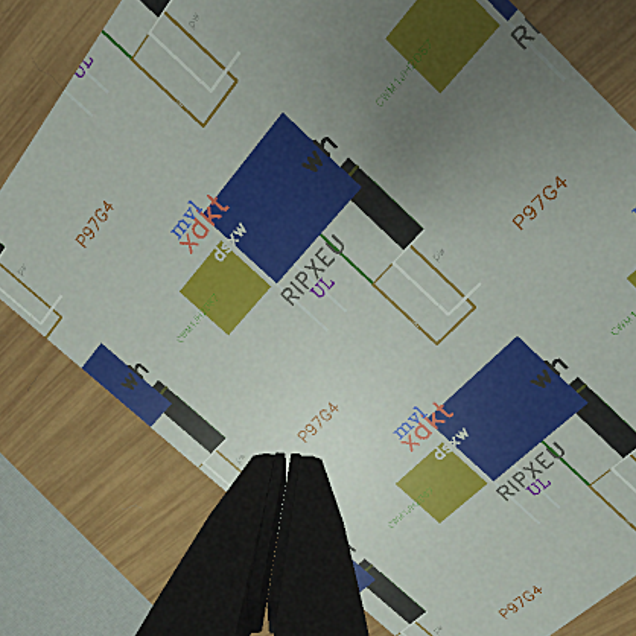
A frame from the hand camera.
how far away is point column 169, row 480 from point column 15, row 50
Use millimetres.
180
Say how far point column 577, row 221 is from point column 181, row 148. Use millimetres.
146
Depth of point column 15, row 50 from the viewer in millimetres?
189
